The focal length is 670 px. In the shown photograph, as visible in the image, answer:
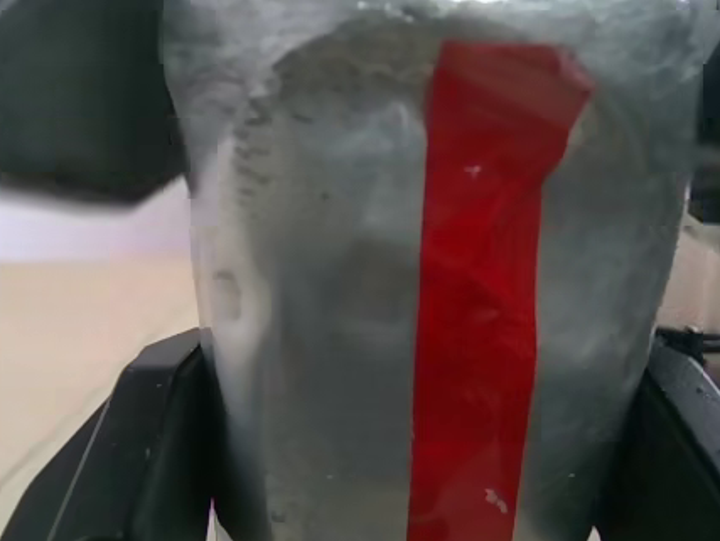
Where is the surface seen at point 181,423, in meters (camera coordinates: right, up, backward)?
(-0.019, -0.017, -0.070)

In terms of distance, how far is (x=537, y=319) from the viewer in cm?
6.2

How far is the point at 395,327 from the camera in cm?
6.1

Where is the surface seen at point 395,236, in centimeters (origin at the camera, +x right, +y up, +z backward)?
(0.3, 0.3, -5.9)

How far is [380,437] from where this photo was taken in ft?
0.214

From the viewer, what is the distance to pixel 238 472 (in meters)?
0.073

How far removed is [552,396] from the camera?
6.6 cm

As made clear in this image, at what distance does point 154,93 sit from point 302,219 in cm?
2.2

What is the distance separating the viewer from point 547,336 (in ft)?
0.206

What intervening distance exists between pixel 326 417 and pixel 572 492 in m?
0.030

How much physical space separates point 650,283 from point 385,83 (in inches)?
1.28

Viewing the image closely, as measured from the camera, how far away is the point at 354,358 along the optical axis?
62 mm

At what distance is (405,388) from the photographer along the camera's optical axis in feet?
0.207

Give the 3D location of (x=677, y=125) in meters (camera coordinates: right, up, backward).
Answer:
(0.028, 0.013, -0.061)

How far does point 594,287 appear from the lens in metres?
0.063

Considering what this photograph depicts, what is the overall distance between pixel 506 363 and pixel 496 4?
0.032 meters

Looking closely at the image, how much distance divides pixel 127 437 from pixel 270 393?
15 mm
